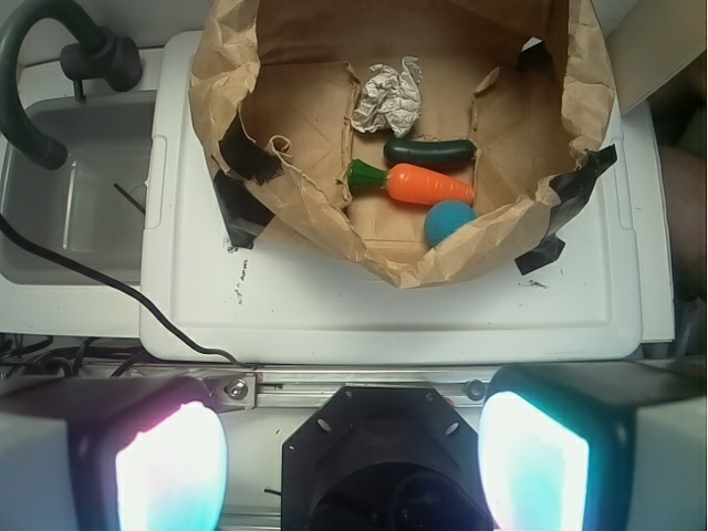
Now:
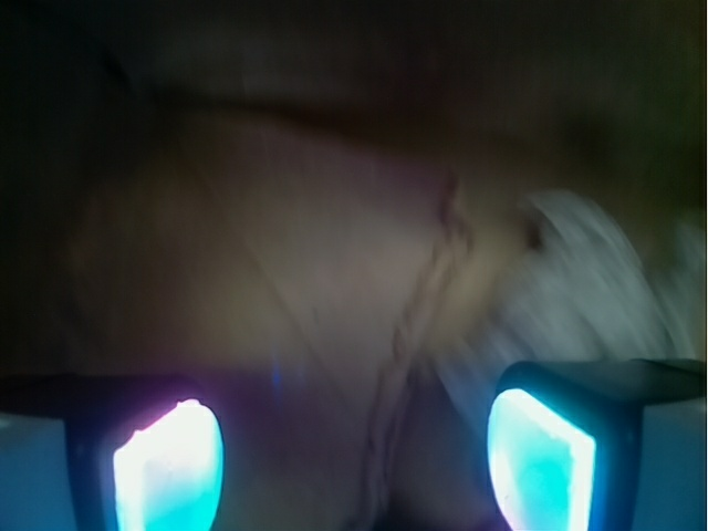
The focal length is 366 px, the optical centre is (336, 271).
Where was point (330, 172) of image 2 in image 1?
[313, 75]
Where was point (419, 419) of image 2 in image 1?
[357, 144]
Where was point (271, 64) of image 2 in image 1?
[290, 47]
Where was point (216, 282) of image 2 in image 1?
[283, 115]
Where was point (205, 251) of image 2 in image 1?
[277, 107]
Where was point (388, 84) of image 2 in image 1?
[326, 47]
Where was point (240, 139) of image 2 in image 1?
[283, 72]
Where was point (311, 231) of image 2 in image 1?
[310, 94]
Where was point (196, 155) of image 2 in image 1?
[270, 79]
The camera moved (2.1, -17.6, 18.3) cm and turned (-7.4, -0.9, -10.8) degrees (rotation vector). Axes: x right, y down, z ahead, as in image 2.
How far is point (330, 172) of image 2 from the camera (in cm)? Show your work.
Match in image 1: (313, 75)
Lens distortion: small
Without the rotation = (313, 75) rotated by (7.4, 0.9, 10.8) degrees = (362, 9)
Parallax in y = 9 - 172 = -163 px
Pixels from centre = 9 - 271 = -262 px
Depth = (focal length × move down - pixels from centre × move ahead) / parallax = (366 × (-17.6) - (-262) × 18.3) / (-163) = (-6441.6 - (-4794.6)) / (-163) = -1647 / (-163) = 10.1 cm
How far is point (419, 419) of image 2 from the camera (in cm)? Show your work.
Match in image 1: (357, 144)
Lens distortion: small
Without the rotation = (357, 144) rotated by (7.4, 0.9, 10.8) degrees = (393, 96)
Parallax in y = 96 - 419 = -323 px
Pixels from centre = 96 - 271 = -175 px
Depth = (focal length × move down - pixels from centre × move ahead) / parallax = (366 × (-17.6) - (-175) × 18.3) / (-323) = (-6441.6 - (-3202.5)) / (-323) = -3239.1 / (-323) = 10.0 cm
